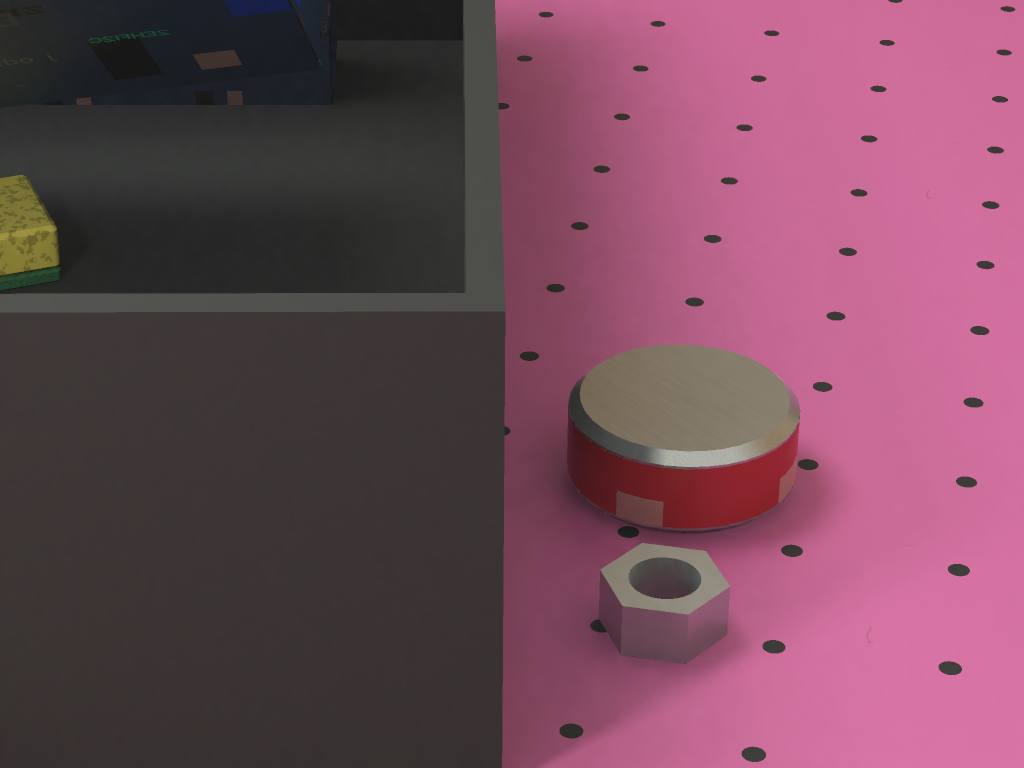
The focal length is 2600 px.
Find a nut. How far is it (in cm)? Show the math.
Location: (663, 603)
Edge pixels: (599, 595), (728, 611)
Size in the image = sqrt((728 - 599)**2 + (611 - 595)**2) = 130 px
Physical size ~ 4.4 cm
Depth = focal length * physical size / size in the image = 2600 * 4.4 / 130 = 88.0 cm
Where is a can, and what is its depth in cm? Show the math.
Location: (682, 438)
Edge pixels: (568, 435), (797, 442)
Size in the image = sqrt((797 - 568)**2 + (442 - 435)**2) = 229 px
Physical size ~ 8.3 cm
Depth = focal length * physical size / size in the image = 2600 * 8.3 / 229 = 94.2 cm
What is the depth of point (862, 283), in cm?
110.5
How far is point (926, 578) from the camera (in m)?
0.92
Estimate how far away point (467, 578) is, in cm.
77.5
